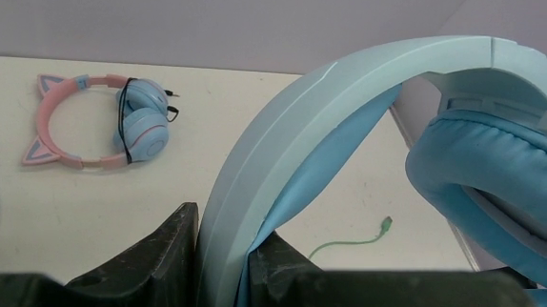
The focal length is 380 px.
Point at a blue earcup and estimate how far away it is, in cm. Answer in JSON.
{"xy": [145, 94], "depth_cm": 59.7}
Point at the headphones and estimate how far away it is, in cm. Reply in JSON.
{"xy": [141, 135], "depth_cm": 56.3}
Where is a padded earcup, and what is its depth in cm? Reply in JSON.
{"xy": [469, 154], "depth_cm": 14.7}
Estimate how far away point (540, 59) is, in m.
0.120
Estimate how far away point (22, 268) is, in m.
0.487
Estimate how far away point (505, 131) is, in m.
0.138
